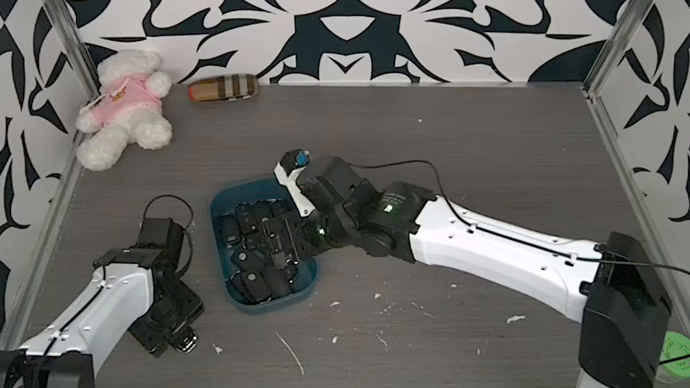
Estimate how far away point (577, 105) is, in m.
1.232
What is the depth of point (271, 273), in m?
0.917
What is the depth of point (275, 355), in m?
0.856
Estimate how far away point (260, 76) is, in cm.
123.7
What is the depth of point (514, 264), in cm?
50.7
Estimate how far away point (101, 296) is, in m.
0.551
